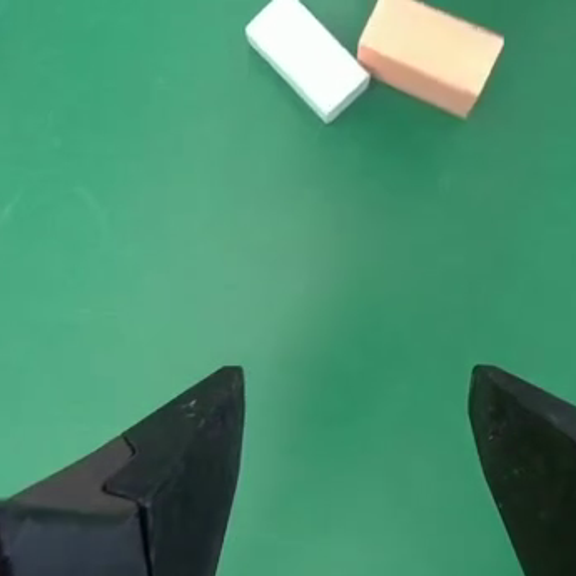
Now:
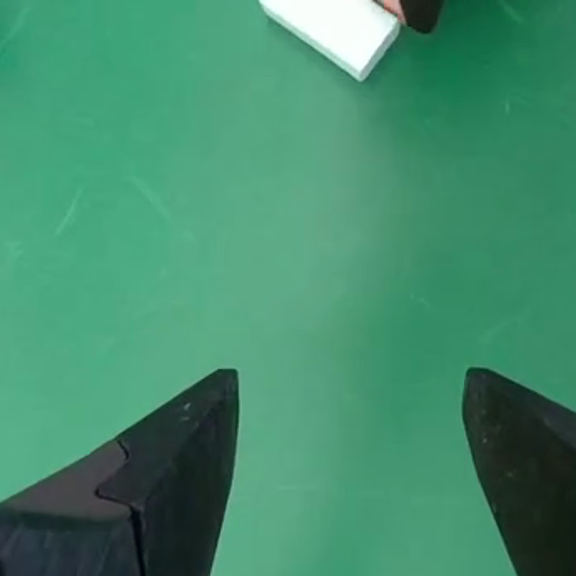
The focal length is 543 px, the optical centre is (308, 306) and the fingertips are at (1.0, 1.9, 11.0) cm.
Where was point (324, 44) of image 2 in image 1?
[299, 84]
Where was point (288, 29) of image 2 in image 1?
[269, 63]
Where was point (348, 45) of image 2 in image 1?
[319, 89]
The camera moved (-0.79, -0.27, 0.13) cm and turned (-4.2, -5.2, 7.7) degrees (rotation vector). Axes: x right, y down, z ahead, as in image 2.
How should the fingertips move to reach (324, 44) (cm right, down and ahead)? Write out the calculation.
Same point in image 1: (299, 84)
Lens distortion: small
With the camera's turn undone = (299, 84) rotated by (4.2, 5.2, -7.7) degrees = (315, 36)
Shift in x = 315 - 324 = -9 px, too small to triangulate
Depth ≈ 25.3 cm
Right of the camera = (x - centre x) × depth / focal length = (324 - 308) × 25.3 / 543 = 0.7 cm
Down from the camera = (y - centre y) × depth / focal length = (44 - 306) × 25.3 / 543 = -12.2 cm
From the fingertips = (right, down, depth) - fingertips = (0.7, -12.2, 25.3) - (1.0, 1.9, 11.0) = (-0.3, -14.1, 14.3) cm
Would the fingertips close on that exact spot? no
